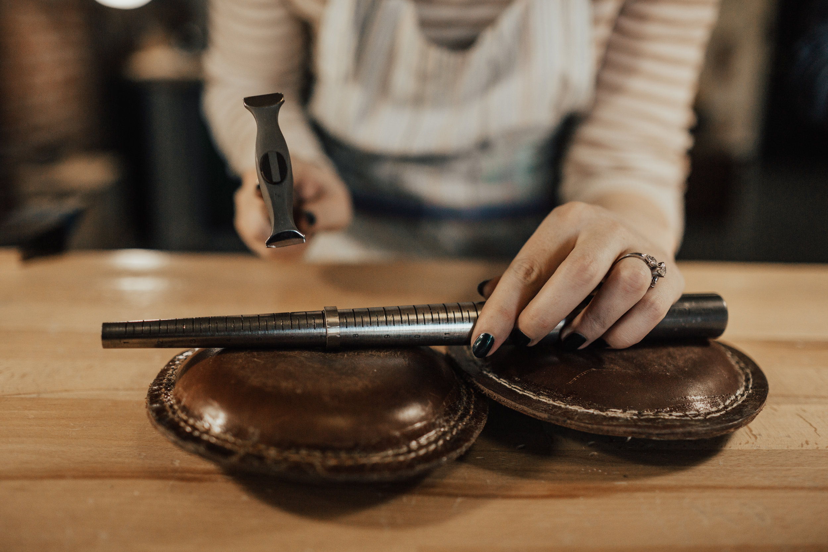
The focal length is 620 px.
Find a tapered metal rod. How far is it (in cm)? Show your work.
Location: (374, 327)
Opposite edges: (101, 332), (727, 318)
Span in pixels = sqrt((727 - 101)**2 + (332 - 318)**2) = 626 px
Actual span ~ 34.0 cm
Depth = focal length * actual span / span in pixels = 620 * 34.0 / 626 = 33.7 cm
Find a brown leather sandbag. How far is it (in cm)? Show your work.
Location: (319, 412)
Opposite edges: (147, 405), (485, 420)
Span in pixels = sqrt((485 - 147)**2 + (420 - 405)**2) = 338 px
Actual span ~ 16.0 cm
Depth = focal length * actual span / span in pixels = 620 * 16.0 / 338 = 29.3 cm
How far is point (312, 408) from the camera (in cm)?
28.5
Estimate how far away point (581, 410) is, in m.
0.313
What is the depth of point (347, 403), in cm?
28.8
